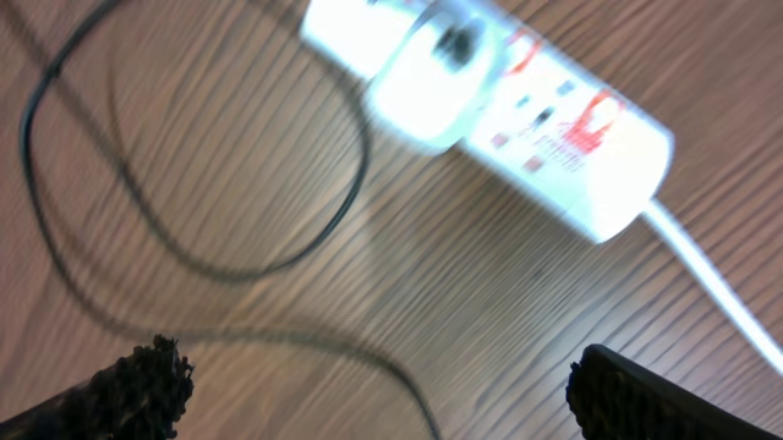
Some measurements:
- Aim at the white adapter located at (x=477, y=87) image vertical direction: up
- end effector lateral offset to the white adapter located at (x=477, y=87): 39 mm to the right
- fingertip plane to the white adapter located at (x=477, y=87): 112 mm
